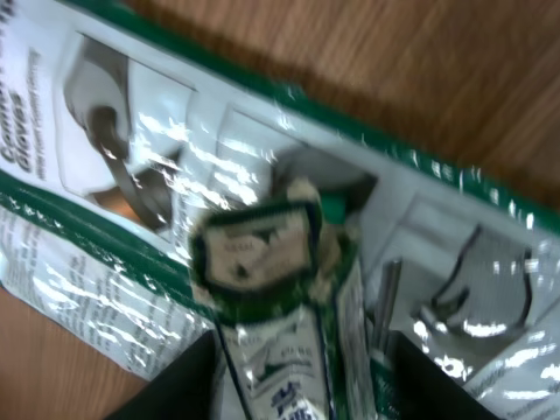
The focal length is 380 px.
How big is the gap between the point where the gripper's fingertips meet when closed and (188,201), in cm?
5.1

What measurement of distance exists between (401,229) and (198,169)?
0.06 m

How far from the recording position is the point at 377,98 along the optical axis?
87 mm

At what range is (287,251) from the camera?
7.1cm

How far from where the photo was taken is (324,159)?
0.09 meters

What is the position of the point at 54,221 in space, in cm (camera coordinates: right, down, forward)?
(-7.9, 0.4, 13.7)

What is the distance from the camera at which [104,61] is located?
10.0cm

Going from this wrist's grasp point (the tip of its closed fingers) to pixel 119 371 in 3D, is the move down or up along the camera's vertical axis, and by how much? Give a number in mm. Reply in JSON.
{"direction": "down", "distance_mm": 45}

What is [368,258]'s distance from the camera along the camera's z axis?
3.77 inches

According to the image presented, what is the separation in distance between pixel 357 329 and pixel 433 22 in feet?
0.23

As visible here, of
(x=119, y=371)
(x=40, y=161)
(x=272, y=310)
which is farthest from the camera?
(x=119, y=371)

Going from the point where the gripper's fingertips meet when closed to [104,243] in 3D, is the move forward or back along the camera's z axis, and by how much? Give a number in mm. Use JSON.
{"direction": "forward", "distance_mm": 37}

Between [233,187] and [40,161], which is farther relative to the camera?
[40,161]

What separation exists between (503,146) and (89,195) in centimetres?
11.8

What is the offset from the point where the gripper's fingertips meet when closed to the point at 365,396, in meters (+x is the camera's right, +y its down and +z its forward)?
(0.017, 0.016, 0.007)

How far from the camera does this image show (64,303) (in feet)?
0.52

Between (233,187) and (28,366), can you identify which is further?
(28,366)

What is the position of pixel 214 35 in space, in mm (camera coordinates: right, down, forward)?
(-16, -44, 97)

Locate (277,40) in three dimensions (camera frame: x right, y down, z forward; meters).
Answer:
(-0.001, -0.041, 0.091)

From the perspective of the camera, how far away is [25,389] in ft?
0.81

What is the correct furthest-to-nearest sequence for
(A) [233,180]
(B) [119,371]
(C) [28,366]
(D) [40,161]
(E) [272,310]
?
(C) [28,366] > (B) [119,371] > (D) [40,161] > (A) [233,180] > (E) [272,310]

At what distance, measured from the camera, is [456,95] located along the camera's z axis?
0.08 metres

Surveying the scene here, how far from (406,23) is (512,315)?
73 millimetres

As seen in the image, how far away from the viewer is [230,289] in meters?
0.07

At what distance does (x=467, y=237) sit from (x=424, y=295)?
0.064 feet

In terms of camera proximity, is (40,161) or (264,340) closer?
(264,340)
